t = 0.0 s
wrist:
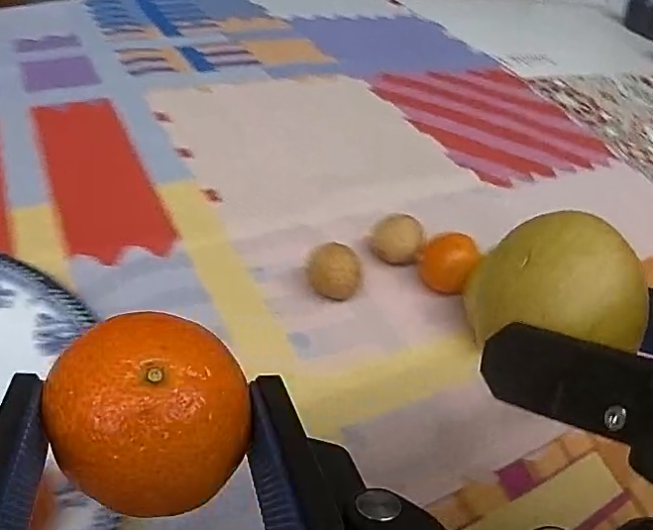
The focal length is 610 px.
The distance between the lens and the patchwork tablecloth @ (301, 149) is 0.405 m.
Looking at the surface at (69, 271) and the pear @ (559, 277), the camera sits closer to the pear @ (559, 277).
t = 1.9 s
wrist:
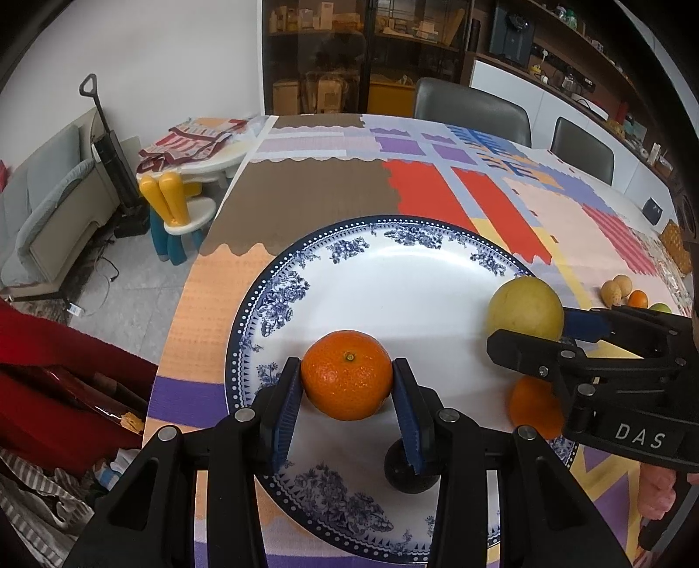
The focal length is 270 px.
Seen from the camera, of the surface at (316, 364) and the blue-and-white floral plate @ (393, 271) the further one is the blue-and-white floral plate @ (393, 271).
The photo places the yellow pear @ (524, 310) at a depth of 0.118 m.
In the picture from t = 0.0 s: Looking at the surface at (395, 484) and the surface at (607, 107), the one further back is the surface at (607, 107).
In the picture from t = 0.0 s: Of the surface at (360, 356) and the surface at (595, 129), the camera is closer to the surface at (360, 356).
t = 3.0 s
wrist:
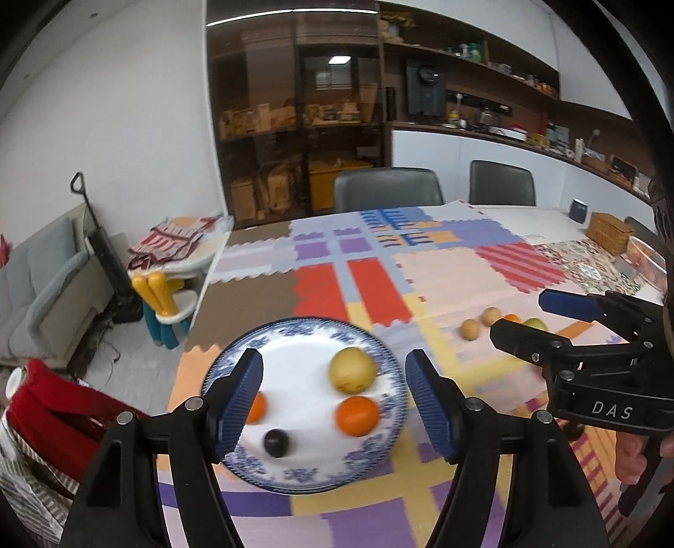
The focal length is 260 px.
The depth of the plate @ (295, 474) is 0.177 m.
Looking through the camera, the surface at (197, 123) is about 1.145 m away.
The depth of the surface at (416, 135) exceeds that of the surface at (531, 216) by 0.350 m.
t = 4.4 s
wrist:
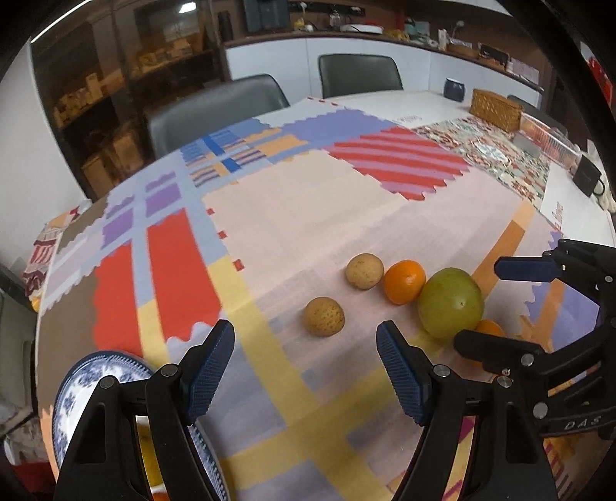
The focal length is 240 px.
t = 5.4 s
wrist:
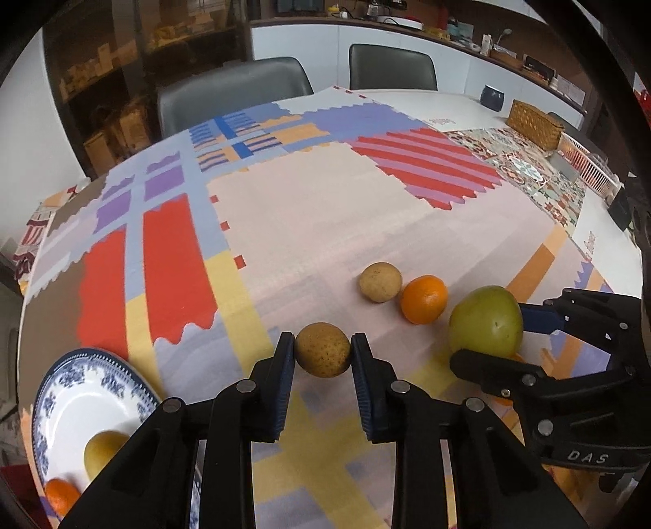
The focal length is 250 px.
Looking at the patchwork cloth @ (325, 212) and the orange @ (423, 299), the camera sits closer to the orange.
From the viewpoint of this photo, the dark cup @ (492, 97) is 0.552 m away.
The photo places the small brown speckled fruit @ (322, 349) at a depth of 0.108 m.
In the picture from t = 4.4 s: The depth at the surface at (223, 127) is 0.487 m.
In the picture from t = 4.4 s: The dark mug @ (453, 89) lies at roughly 0.583 m from the camera.
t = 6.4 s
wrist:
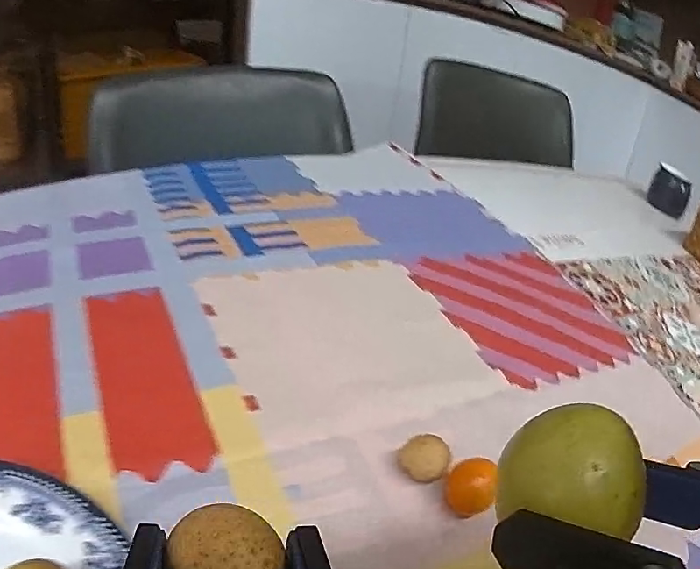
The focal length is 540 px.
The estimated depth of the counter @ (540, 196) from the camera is 0.782 m.
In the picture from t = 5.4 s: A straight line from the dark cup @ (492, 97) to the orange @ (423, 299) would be 0.934 m long.
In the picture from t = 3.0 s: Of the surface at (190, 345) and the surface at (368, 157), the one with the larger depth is the surface at (368, 157).
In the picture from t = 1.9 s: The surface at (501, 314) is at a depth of 0.127 m.
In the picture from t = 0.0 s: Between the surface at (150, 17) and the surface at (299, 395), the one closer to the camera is the surface at (299, 395).
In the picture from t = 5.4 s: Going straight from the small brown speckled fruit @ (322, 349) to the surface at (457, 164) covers 0.329 m.
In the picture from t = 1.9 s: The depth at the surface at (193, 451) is 0.061 m.
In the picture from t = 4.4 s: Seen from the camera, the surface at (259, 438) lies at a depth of 0.119 m.
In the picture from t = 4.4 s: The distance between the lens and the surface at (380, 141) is 0.344 m.
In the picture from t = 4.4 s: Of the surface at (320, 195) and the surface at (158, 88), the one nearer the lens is the surface at (320, 195).
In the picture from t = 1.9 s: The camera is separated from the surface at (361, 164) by 0.289 m.
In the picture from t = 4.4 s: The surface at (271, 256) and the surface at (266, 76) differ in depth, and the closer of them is the surface at (271, 256).
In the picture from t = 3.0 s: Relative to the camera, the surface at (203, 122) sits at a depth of 1.149 m.
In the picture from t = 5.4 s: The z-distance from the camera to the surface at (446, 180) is 0.265 m.
